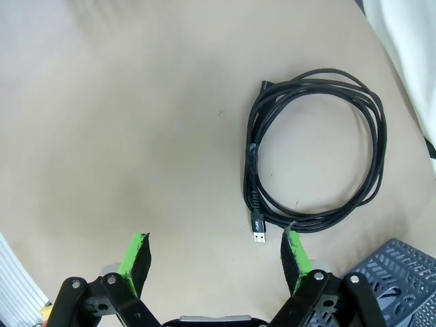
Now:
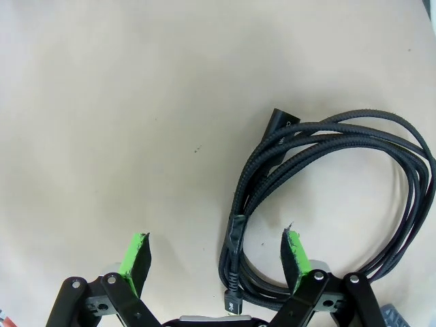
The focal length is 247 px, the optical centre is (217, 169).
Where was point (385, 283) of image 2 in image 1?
[381, 214]
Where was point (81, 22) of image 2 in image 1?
[139, 43]
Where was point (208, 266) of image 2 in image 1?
[236, 197]
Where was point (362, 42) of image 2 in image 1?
[311, 35]
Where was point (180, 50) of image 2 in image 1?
[204, 55]
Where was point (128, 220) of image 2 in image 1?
[177, 166]
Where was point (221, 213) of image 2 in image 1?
[240, 152]
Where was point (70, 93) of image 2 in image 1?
[135, 85]
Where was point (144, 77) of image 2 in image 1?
[184, 72]
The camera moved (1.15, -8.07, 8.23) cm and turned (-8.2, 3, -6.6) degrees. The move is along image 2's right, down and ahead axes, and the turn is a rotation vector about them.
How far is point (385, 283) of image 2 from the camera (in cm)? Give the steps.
In image 1: (381, 214)
Lens distortion: too large to triangulate
Depth by eye ≈ 19.9 cm
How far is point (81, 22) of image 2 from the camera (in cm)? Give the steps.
In image 1: (139, 43)
Lens distortion: too large to triangulate
Depth by eye ≈ 12.3 cm
